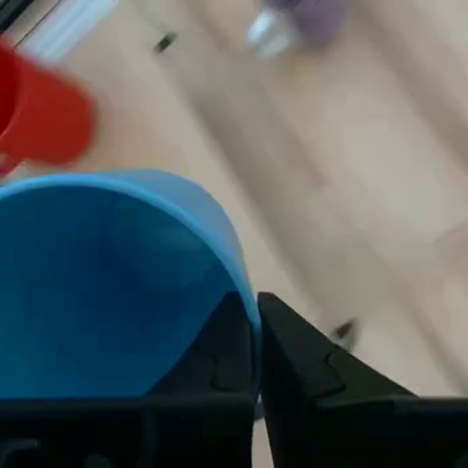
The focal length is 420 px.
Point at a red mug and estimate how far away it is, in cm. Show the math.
Location: (18, 112)
Opposite edges: (11, 47), (21, 161)
Apparent size = √((21 - 11)² + (161 - 47)²) = 114 px
Real size ≈ 8.5 cm
Depth = focal length × real size / apparent size = 420 × 8.5 / 114 = 31.3 cm
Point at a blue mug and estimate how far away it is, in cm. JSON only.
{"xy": [82, 271], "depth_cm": 15.4}
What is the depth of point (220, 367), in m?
0.066
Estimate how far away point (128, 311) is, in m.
0.163
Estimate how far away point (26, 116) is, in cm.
30.8
